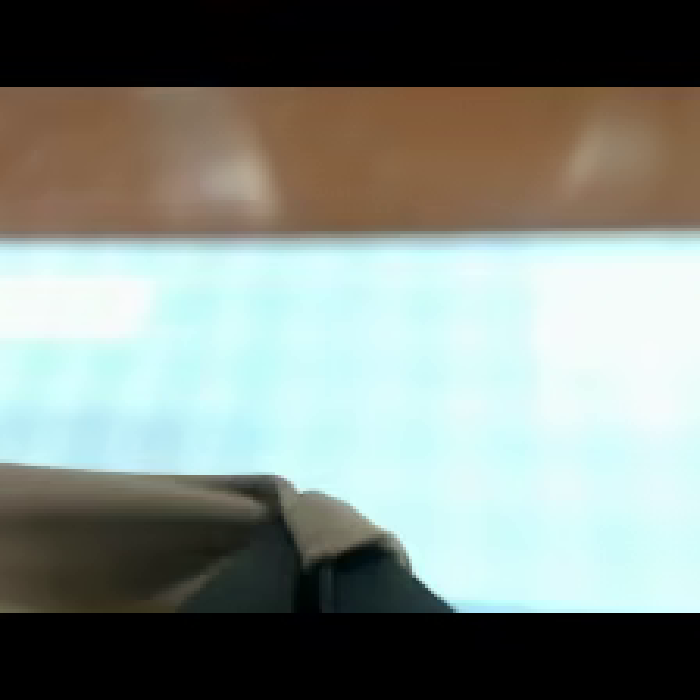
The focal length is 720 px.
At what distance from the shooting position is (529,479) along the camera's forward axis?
585 millimetres

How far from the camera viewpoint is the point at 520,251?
0.697m

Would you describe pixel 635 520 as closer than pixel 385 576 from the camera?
No

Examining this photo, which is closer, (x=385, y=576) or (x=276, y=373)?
(x=385, y=576)

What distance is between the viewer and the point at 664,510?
55.5 cm

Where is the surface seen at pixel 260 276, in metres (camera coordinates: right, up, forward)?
(-0.044, 0.116, 0.736)

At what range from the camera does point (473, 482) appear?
593 mm

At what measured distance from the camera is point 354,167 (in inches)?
27.03

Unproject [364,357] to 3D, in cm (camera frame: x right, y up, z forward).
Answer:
(5.6, 2.9, 67.0)

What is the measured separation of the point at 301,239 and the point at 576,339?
11.45 inches

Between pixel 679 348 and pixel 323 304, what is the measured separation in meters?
0.321

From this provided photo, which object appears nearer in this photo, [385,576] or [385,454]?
[385,576]

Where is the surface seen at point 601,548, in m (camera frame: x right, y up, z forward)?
(0.227, -0.122, 0.547)

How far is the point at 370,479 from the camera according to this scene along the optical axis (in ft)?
2.009

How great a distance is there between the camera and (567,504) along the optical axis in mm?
568

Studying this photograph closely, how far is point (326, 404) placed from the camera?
0.654m

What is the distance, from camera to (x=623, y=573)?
1.759 ft

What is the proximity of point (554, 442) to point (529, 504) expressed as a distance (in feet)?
0.198

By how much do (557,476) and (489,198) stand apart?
0.277 m

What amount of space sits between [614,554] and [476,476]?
0.117 meters

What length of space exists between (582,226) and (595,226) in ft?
0.037
